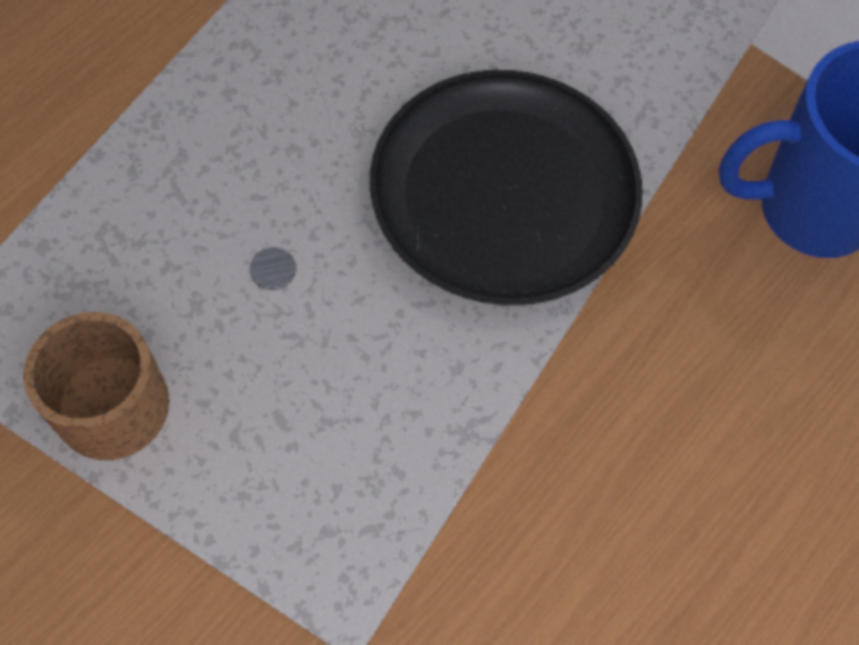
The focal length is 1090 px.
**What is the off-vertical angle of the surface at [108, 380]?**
90 degrees

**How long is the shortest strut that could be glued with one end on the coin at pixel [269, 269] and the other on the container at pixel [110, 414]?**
6.6 centimetres

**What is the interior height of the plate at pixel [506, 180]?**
1.2 centimetres

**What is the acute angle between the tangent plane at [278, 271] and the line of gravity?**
90 degrees

